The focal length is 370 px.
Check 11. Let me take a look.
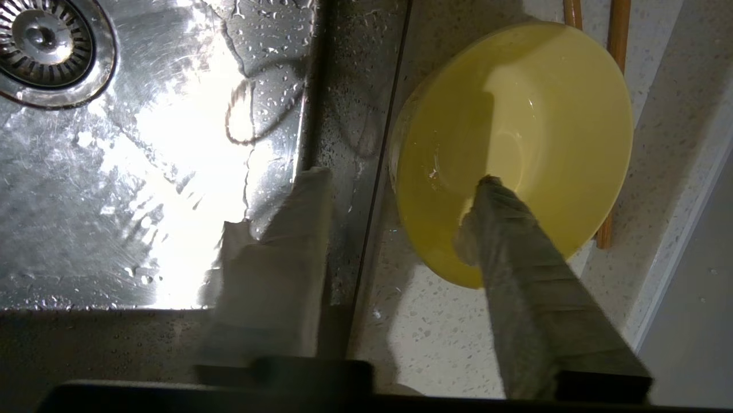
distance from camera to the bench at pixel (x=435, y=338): 24.7 cm
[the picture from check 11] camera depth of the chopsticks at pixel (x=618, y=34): 20.8 cm
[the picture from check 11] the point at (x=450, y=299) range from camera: 24.1 cm
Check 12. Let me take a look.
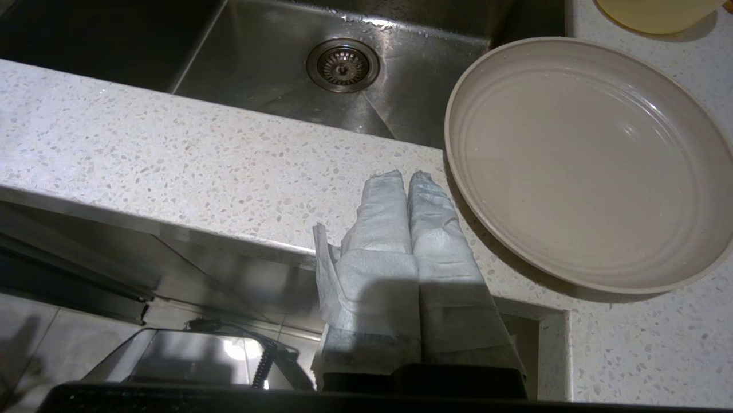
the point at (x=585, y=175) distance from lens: 26.7 cm
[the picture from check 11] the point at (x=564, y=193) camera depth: 20.5 cm
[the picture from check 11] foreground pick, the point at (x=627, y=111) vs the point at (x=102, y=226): The point at (x=627, y=111)
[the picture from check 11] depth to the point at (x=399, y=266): 22.5 cm
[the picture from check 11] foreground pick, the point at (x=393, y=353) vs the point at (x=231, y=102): The point at (x=393, y=353)
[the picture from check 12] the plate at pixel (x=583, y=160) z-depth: 27.1 cm
